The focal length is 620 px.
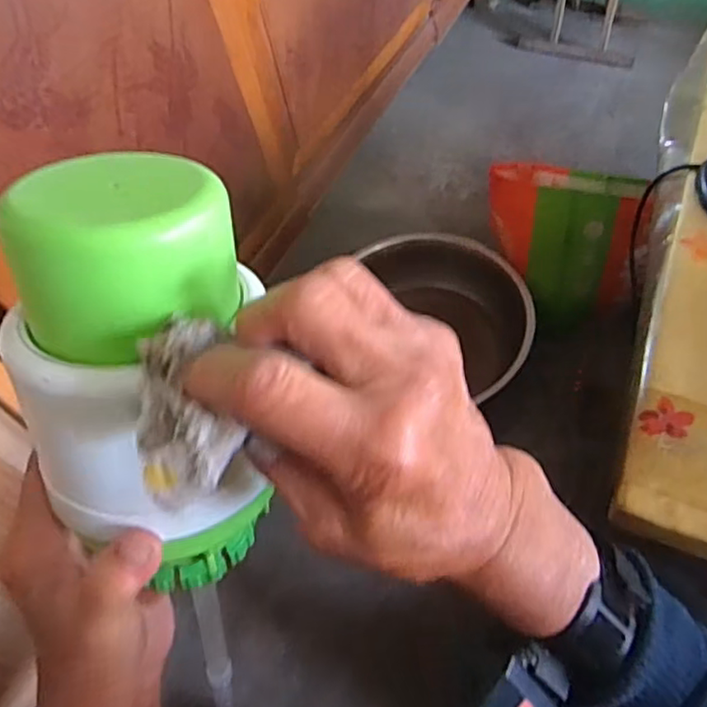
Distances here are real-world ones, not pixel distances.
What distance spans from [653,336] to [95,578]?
46.9cm

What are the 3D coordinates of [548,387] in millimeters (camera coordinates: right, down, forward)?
(346, 56, 1055)

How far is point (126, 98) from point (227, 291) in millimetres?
530

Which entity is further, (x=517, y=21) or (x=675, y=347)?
(x=517, y=21)

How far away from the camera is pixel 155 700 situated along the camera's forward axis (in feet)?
1.25

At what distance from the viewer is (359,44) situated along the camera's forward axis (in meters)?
1.17

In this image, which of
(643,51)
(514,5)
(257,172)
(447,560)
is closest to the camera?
(447,560)

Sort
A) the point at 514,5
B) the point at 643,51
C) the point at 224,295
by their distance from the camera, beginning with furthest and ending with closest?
the point at 514,5, the point at 643,51, the point at 224,295

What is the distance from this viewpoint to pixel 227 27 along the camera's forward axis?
2.614ft

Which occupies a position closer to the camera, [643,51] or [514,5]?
[643,51]

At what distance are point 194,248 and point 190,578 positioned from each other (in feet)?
0.68

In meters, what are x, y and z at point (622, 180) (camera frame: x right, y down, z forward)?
(0.460, -0.295, 0.978)

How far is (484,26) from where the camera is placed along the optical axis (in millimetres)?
1644

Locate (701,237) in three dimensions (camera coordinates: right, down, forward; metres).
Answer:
(0.354, -0.118, 0.578)

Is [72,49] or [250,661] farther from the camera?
[250,661]

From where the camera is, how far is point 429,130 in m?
1.48

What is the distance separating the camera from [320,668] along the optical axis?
895mm

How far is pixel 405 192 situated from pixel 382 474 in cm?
123.8

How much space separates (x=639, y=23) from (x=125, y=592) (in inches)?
70.54

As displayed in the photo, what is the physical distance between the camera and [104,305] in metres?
0.25

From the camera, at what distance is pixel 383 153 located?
1.45 metres

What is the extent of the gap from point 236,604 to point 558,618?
0.74m

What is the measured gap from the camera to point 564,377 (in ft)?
3.39
